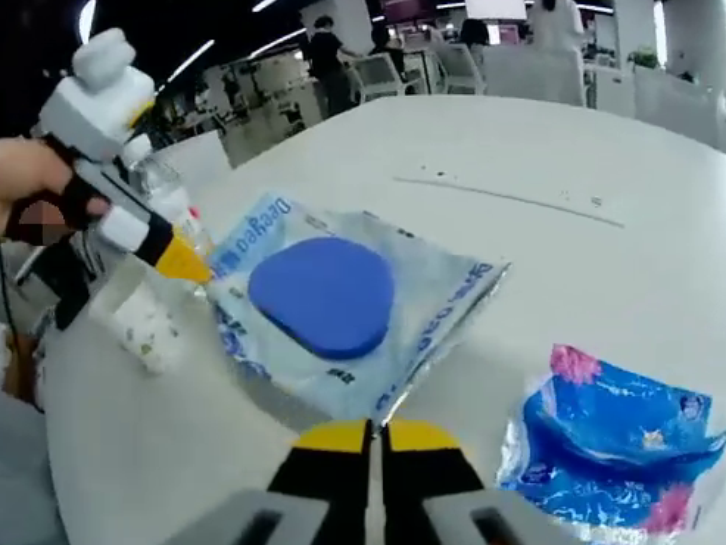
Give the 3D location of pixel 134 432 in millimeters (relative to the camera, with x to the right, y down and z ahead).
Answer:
(-195, 132, 182)

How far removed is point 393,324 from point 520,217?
20.1 cm

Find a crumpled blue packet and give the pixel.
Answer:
(619,448)

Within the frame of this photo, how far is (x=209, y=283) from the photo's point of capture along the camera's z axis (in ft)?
0.711

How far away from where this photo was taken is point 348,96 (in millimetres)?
3036

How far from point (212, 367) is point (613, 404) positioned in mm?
281

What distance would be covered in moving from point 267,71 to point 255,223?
17.873ft

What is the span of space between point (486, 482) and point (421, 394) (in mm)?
66

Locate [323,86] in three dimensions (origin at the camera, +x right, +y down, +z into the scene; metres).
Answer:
(-0.469, -2.145, 3.076)

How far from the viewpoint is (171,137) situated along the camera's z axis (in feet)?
13.617

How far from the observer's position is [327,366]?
0.152 metres

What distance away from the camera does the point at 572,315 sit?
0.588 feet

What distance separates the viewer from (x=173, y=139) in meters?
4.179

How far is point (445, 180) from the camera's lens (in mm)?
365

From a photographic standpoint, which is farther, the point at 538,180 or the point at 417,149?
the point at 417,149

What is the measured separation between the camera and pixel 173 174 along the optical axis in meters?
0.247

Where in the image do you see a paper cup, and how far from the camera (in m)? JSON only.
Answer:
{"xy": [147, 332], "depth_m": 0.202}

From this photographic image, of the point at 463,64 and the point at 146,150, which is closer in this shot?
the point at 146,150

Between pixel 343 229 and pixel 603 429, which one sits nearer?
pixel 603 429
